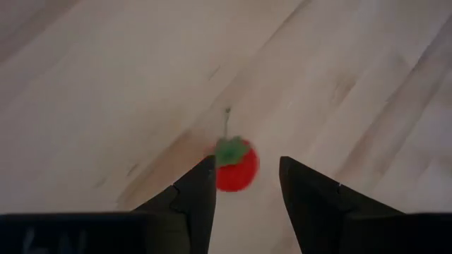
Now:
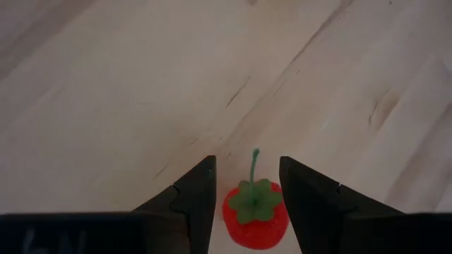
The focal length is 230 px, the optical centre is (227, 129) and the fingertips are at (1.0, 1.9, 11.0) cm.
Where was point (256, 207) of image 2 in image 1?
[229, 157]
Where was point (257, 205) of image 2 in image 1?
[231, 156]
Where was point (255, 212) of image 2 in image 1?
[228, 160]
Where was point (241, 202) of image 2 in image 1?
[218, 155]
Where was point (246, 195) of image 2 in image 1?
[223, 150]
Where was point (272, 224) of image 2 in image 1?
[242, 166]
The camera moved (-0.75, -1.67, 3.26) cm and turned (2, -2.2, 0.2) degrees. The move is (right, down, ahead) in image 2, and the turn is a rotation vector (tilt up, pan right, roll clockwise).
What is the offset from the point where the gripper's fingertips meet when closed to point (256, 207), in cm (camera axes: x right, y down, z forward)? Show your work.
Same point in image 1: (229, 157)
Lens distortion: small
Without the rotation = (229, 157) rotated by (-2, 2.2, -0.2) degrees = (238, 165)
Shift in y = 165 − 207 = -42 px
Pixels from centre = 165 − 129 = 36 px
Depth = (focal length × move down − pixels from centre × move ahead) ÷ shift = (230 × (-1.67) − 36 × 3.26) ÷ (-42) = (-384.1 − 117.36) ÷ (-42) = -501.46 ÷ (-42) = 11.9 cm
Right of the camera = (x − centre x) × depth ÷ focal length = (256 − 227) × 11.9 ÷ 230 = 1.5 cm
Down from the camera = (y − centre y) × depth ÷ focal length = (207 − 129) × 11.9 ÷ 230 = 4.0 cm
Offset = (right, down, depth) − fingertips = (1.5, 4.0, 11.9) − (1.0, 1.9, 11.0) = (0.5, 2.1, 0.9) cm
Between the fingers? no
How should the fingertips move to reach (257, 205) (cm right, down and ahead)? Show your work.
Same point in image 1: (231, 156)
Lens distortion: small
Without the rotation = (231, 156) rotated by (-2, 2.2, -0.2) degrees = (240, 164)
Shift in y = 164 − 205 = -41 px
Pixels from centre = 164 − 129 = 35 px
Depth = (focal length × move down − pixels from centre × move ahead) ÷ shift = (230 × (-1.67) − 35 × 3.26) ÷ (-41) = (-384.1 − 114.1) ÷ (-41) = -498.2 ÷ (-41) = 12.2 cm
Right of the camera = (x − centre x) × depth ÷ focal length = (257 − 227) × 12.2 ÷ 230 = 1.6 cm
Down from the camera = (y − centre y) × depth ÷ focal length = (205 − 129) × 12.2 ÷ 230 = 4.0 cm
Offset = (right, down, depth) − fingertips = (1.6, 4.0, 12.2) − (1.0, 1.9, 11.0) = (0.6, 2.1, 1.2) cm
Between the fingers? no
